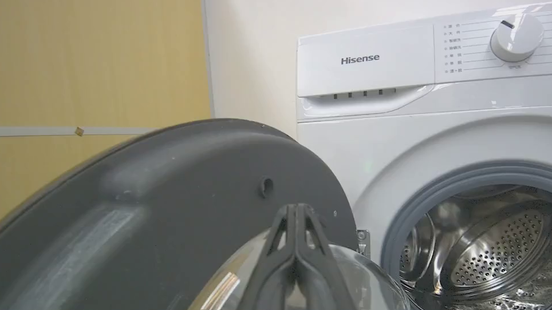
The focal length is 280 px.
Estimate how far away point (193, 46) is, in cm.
89.6
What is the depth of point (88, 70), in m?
0.63
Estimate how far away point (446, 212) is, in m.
0.75
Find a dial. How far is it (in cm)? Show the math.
Location: (516, 38)
Edges: (497, 57), (535, 18)
Size in pixels = sqrt((535 - 497)^2 + (57 - 18)^2) = 54 px
Real size: about 6.1 cm
Depth = focal length * real size / size in pixels = 280 * 6.1 / 54 = 31.6 cm
